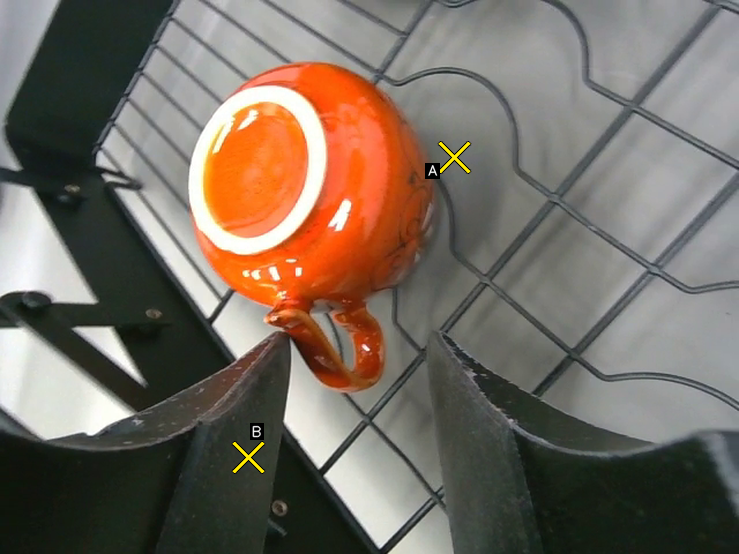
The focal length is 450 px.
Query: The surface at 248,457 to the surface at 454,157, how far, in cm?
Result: 14.4
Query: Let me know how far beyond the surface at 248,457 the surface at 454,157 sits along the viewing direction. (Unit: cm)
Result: 9.7
